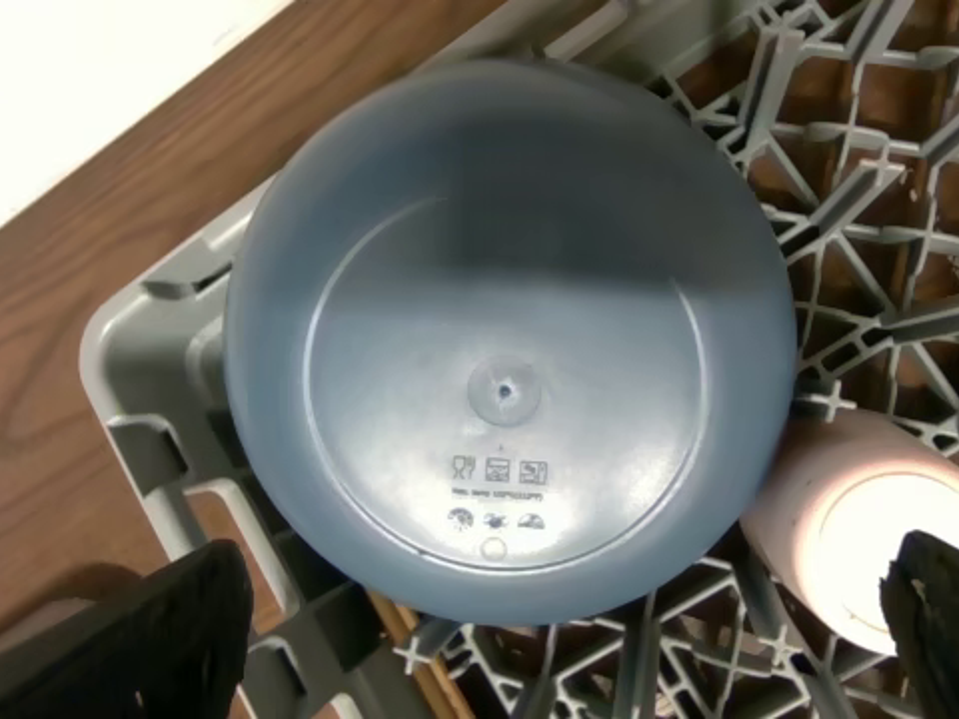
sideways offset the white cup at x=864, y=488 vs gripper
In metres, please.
0.084 metres to the right
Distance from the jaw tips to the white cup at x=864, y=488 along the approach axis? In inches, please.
approx. 3.0 inches
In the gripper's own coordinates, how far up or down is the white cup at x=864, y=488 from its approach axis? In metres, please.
0.036 metres down
